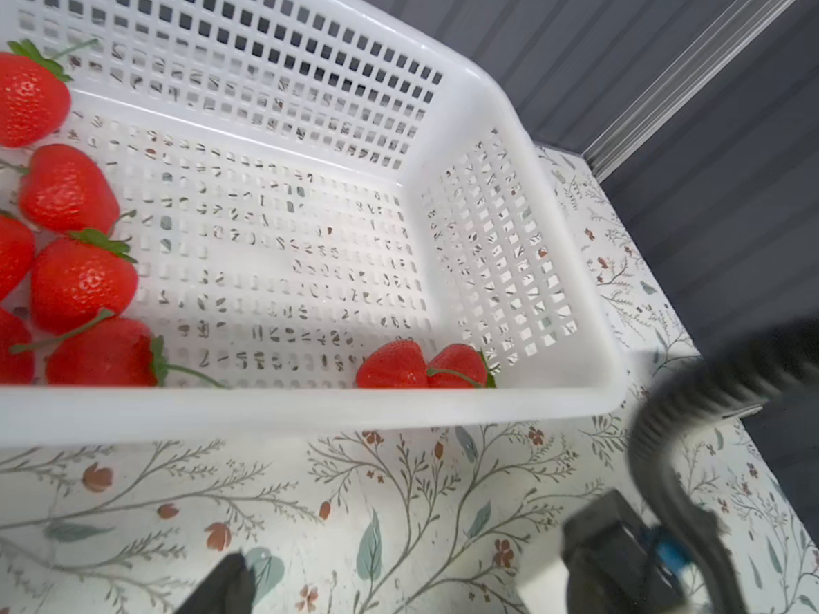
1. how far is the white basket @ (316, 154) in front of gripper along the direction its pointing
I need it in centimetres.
That'd be 29.9 cm.
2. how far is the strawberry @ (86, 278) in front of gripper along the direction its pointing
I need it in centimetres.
That'd be 12.3 cm.
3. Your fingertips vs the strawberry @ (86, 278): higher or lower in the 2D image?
In the 2D image, the fingertips appear lower than the strawberry @ (86, 278).
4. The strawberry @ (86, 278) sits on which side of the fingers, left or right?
Looks like left.
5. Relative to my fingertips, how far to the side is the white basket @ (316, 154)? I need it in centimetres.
Probably 6.6 cm to the left.
